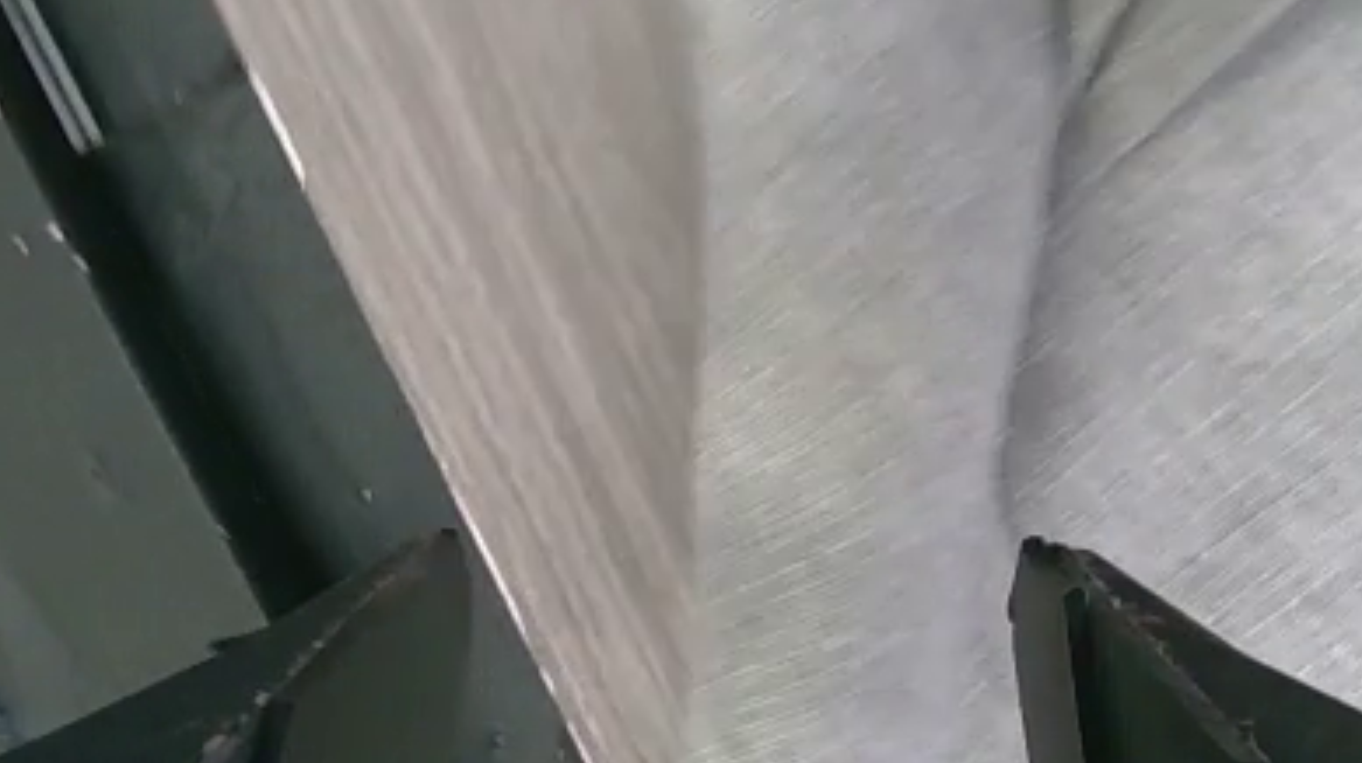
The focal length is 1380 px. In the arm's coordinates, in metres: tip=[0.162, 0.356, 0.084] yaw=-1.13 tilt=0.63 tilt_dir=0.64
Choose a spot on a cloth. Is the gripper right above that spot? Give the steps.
Cloth: pixel (1297, 169)
Spot straight below the gripper: (799, 448)
Offset right in the image ~ 0.068 m
Offset up in the image ~ 0.040 m
Image right, in the arm's axes = (cos(yaw), sin(yaw)) = (cos(-1.13), sin(-1.13)) = (0.427, -0.904)
Image up, in the arm's axes = (-sin(yaw), cos(yaw)) = (0.904, 0.427)
Move = offset right * image right + offset up * image up = 0.068 * (0.427, -0.904) + 0.040 * (0.904, 0.427) = (0.065, -0.044) m
New position = tip + move = (0.162, 0.356) + (0.065, -0.044) = (0.227, 0.312) m
Distance to move = sqrt(0.065**2 + (-0.044)**2) = 0.078 m
Lined up (within 0.02 m)? 0.078 >= 0.02, so no
